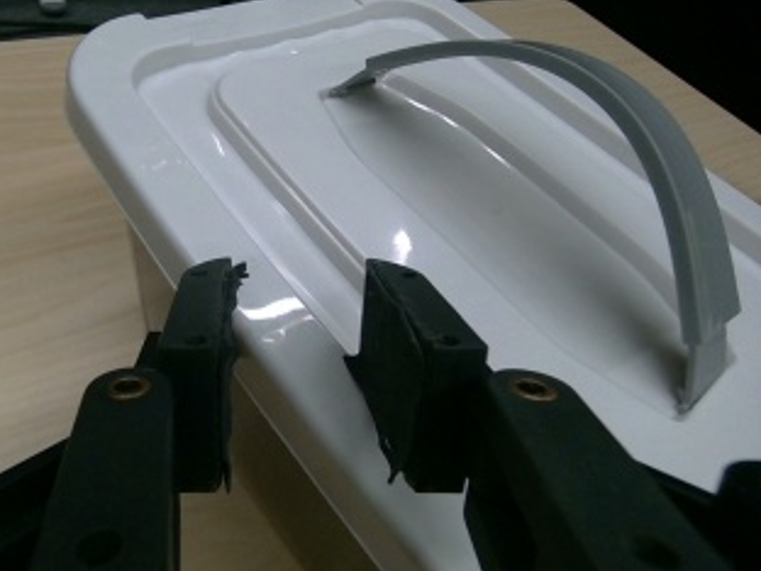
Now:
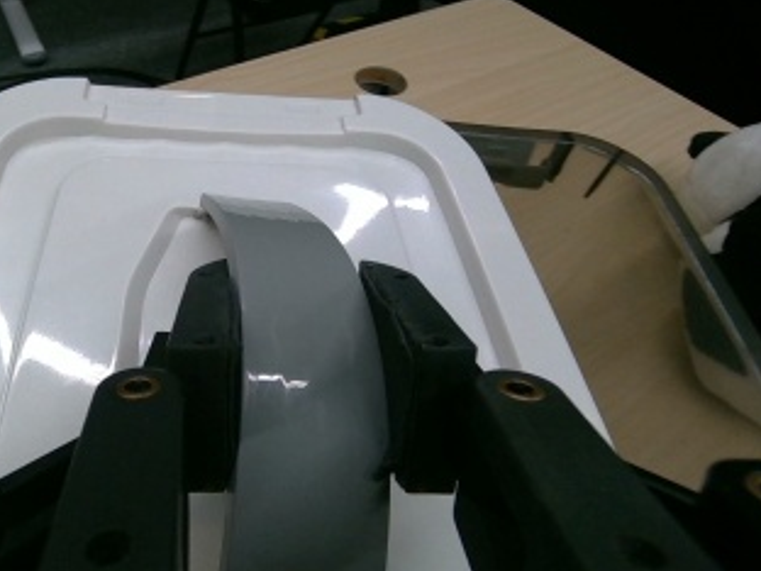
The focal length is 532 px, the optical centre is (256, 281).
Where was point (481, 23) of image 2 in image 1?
[540, 22]
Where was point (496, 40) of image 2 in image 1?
[554, 40]
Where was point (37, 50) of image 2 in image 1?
[58, 0]
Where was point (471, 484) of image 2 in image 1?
on the gripper
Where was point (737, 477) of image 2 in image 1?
on the gripper
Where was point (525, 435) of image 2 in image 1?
on the gripper
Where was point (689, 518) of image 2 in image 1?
on the gripper
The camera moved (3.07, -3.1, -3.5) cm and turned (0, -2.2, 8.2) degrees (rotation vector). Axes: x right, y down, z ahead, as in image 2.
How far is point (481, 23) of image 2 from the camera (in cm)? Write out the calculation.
In image 1: (540, 22)
Lens distortion: small
With the camera's turn undone = (540, 22) rotated by (0, 2.2, -8.2) degrees = (526, -23)
Shift in y = -23 − 23 = -46 px
Pixels from centre = -23 − 281 = -304 px
Depth = (focal length × move down − pixels from centre × move ahead) / shift = (532 × (-3.1) − (-304) × (-3.5)) / (-46) = (-1649.2 − 1064) / (-46) = -2713.2 / (-46) = 59.0 cm
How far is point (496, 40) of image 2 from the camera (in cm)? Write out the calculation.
In image 1: (554, 40)
Lens distortion: small
With the camera's turn undone = (554, 40) rotated by (0, 2.2, -8.2) degrees = (543, -8)
Shift in y = -8 − 40 = -48 px
Pixels from centre = -8 − 281 = -289 px
Depth = (focal length × move down − pixels from centre × move ahead) / shift = (532 × (-3.1) − (-289) × (-3.5)) / (-48) = (-1649.2 − 1011.5) / (-48) = -2660.7 / (-48) = 55.4 cm
